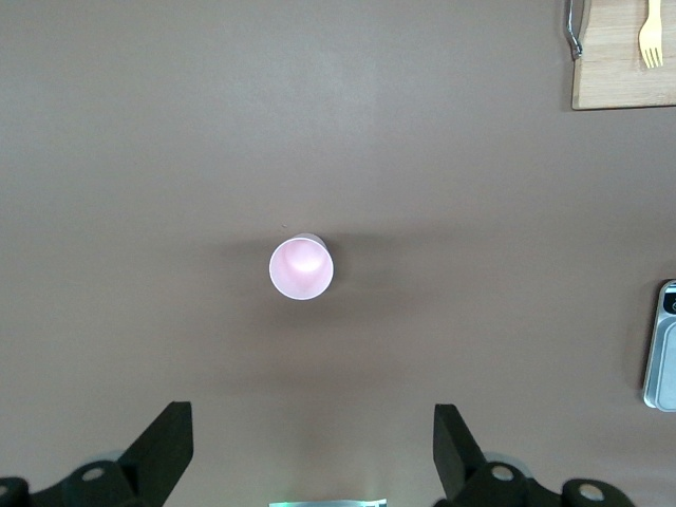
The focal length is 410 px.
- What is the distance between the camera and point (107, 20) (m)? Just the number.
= 0.483
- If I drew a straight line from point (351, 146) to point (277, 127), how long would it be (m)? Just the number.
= 0.097
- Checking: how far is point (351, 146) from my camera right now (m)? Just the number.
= 0.526
